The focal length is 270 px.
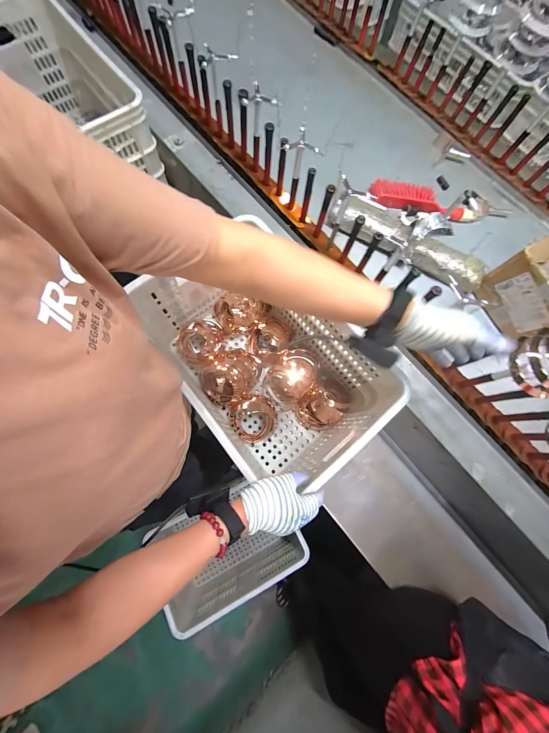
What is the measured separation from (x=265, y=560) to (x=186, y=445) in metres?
0.819

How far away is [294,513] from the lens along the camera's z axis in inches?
16.42

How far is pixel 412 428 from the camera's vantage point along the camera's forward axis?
24.90 inches

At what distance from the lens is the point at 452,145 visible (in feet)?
2.662

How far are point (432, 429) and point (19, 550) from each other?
67.1cm

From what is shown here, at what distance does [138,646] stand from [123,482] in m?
1.195

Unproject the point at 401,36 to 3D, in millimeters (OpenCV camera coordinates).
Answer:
(425, -1105, 902)

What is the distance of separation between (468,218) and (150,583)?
1.028 metres

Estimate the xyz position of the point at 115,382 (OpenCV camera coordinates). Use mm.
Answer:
(-137, 14, 233)

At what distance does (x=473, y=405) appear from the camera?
60.5 cm

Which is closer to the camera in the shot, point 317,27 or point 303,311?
point 303,311

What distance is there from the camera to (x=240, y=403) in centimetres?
70.5

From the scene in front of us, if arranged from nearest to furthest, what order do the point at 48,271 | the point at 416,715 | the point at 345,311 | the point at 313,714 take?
1. the point at 48,271
2. the point at 345,311
3. the point at 416,715
4. the point at 313,714

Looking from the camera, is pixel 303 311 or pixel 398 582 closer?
pixel 303 311

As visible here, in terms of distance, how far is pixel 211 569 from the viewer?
1084 mm

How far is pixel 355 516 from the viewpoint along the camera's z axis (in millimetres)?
688

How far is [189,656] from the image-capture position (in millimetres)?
986

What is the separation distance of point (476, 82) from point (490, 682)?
1.356m

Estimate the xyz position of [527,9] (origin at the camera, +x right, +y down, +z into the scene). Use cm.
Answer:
(56.7, -80.0, 60.4)

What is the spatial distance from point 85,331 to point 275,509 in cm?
35.8

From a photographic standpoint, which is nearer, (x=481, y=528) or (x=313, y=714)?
(x=481, y=528)

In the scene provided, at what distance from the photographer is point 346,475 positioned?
2.365 ft

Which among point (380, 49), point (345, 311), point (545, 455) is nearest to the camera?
point (345, 311)
